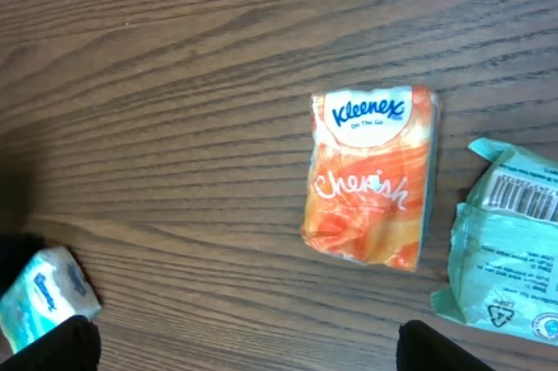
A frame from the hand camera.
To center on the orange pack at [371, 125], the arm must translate right.
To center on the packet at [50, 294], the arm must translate left.
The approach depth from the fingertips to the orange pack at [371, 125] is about 92 millimetres.
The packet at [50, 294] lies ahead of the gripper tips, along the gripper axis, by 142 millimetres.
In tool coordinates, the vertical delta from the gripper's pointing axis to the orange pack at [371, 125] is 25 millimetres up.
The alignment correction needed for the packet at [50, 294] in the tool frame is 136 millimetres left and 102 millimetres down.
